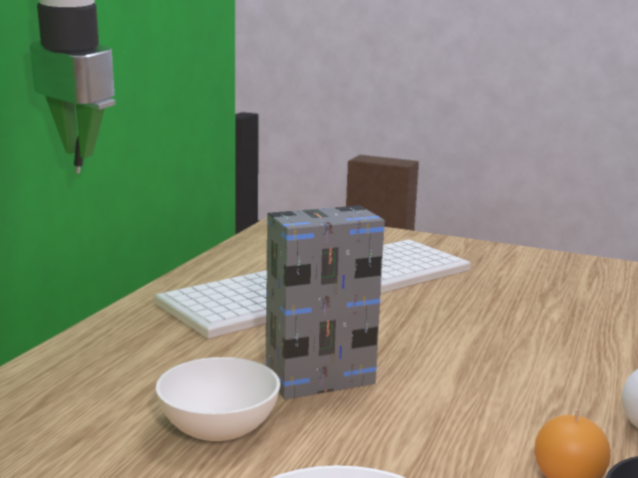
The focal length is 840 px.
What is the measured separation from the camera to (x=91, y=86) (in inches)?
35.21

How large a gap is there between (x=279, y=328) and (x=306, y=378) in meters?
0.06

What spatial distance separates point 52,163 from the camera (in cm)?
104.2

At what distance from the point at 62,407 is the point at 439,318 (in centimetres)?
46.1

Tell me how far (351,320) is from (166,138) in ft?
1.88

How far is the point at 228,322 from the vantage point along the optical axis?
3.179 feet

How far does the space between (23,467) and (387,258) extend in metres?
0.63

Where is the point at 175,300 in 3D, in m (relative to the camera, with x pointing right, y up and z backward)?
(-0.174, -0.075, -1.024)

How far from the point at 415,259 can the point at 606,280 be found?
10.79 inches

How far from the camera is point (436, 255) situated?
1.22 meters

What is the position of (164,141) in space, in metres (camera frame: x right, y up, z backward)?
(-0.233, 0.147, -1.275)

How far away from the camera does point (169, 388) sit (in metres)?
0.78

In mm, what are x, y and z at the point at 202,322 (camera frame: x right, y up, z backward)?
(-133, -96, -967)

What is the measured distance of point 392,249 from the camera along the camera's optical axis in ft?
4.07

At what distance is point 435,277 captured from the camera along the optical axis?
1.17 metres

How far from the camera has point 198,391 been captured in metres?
0.80

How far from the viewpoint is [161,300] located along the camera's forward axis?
3.391 feet

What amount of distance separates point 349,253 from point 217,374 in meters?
0.17
